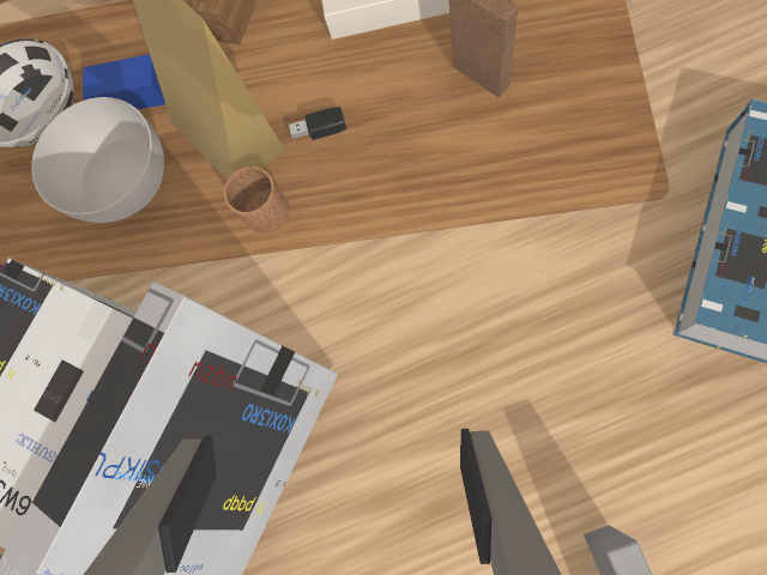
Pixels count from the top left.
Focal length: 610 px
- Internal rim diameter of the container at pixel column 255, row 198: 28 mm
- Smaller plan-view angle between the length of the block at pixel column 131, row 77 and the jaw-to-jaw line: 5 degrees
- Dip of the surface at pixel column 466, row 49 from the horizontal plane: 90 degrees
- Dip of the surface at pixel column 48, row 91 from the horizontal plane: 0 degrees
